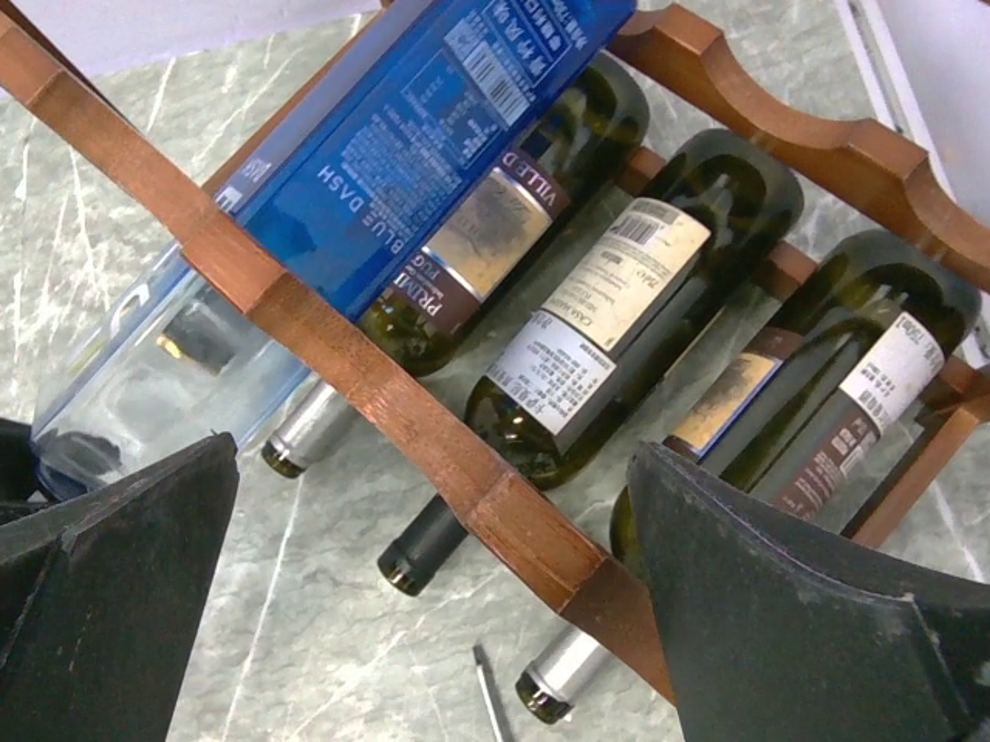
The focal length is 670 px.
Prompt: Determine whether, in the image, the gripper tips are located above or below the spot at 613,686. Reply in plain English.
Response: The gripper tips appear above the spot at 613,686 in the image.

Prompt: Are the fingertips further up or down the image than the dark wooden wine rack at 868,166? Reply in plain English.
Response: In the image, the fingertips appear further down.

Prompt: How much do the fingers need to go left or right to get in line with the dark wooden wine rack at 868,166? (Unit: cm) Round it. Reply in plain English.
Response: Probably 17 centimeters right.

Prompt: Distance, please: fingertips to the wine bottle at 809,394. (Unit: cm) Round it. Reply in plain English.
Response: Close to 23 centimeters.

